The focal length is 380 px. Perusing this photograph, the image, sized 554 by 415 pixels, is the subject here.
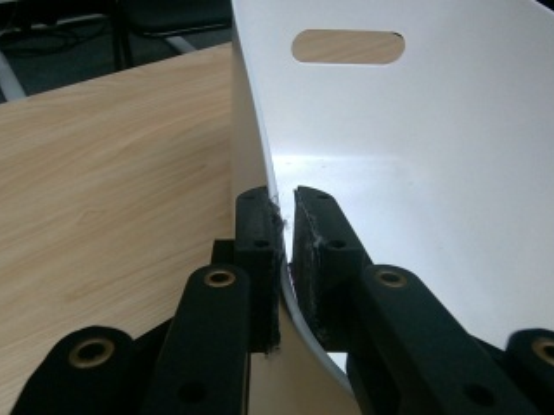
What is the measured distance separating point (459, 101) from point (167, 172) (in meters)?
0.23

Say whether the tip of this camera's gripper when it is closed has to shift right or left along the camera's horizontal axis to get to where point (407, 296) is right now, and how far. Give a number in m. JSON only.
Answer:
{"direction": "right", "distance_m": 0.022}

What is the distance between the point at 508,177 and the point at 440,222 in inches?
2.24

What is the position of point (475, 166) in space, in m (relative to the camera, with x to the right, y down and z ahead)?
(0.141, -0.029, 0.280)

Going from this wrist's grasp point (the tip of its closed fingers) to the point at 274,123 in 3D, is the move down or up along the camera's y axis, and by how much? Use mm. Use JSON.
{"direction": "up", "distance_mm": 75}

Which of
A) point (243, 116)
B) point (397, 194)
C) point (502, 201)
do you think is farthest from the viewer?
point (397, 194)

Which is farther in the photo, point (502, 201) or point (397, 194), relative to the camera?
point (397, 194)

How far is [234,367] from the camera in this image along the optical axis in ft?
0.17

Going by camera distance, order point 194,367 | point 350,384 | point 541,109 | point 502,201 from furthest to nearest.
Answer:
point 502,201
point 541,109
point 350,384
point 194,367

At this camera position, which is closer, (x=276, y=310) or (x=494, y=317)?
(x=276, y=310)

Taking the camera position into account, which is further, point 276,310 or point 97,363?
point 276,310

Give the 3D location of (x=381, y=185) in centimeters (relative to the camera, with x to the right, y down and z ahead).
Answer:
(8.5, -1.8, 31.7)

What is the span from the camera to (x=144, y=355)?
2.43 inches

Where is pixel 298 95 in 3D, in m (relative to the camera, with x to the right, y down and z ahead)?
(0.016, -0.087, 0.295)

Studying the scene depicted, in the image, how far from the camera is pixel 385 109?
311 millimetres

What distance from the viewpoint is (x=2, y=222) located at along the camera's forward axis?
25.7cm

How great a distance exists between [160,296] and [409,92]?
0.794 feet

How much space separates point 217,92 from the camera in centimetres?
40.6

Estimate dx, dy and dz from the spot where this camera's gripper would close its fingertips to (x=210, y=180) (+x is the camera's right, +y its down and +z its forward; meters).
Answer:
(-0.056, -0.030, 0.196)

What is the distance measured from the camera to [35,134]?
1.071ft

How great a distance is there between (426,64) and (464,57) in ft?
0.08

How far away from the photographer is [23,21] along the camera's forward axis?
164.5cm

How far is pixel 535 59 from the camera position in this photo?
23.9 centimetres

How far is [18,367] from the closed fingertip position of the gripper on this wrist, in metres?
0.18

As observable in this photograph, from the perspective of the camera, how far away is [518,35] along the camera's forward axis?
24.8cm

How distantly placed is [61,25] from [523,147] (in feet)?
7.01

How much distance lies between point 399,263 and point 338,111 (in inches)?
5.05
